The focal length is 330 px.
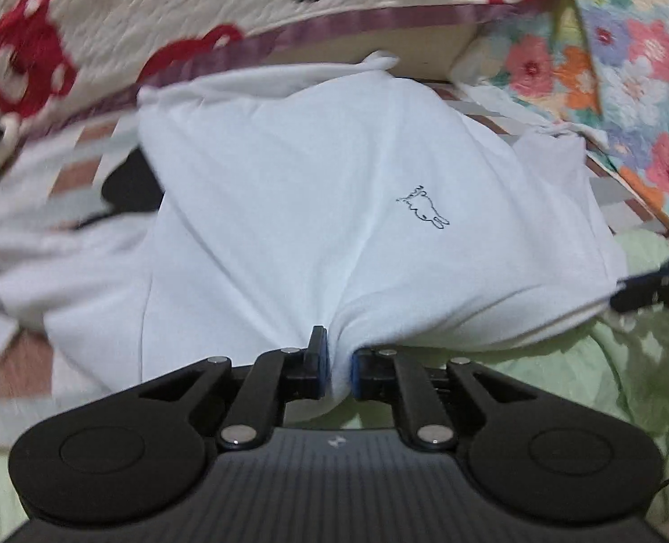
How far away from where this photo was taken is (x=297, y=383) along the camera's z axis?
93 millimetres

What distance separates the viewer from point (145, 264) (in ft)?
0.736

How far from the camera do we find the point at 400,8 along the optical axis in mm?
460

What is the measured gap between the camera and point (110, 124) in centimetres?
41.4

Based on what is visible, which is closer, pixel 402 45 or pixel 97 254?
pixel 97 254

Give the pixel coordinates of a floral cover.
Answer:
[623, 72]

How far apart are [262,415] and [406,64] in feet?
2.248

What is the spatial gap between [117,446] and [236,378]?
43 millimetres

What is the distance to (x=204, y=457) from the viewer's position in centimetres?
5.2

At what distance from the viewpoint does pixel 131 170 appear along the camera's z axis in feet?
1.079

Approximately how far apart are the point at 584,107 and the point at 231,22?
0.774 meters

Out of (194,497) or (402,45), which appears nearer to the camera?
(194,497)

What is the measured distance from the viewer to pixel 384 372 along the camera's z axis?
97 mm

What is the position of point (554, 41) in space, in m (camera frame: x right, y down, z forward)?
(0.529, -0.544, 0.522)

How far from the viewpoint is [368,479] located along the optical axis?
50 millimetres

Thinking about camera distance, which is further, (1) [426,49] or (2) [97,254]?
(1) [426,49]

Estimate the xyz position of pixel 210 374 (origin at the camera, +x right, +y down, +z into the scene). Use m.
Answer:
(-0.033, 0.028, 0.084)

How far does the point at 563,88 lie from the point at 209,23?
78.6 centimetres

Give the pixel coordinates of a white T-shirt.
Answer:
[331,198]
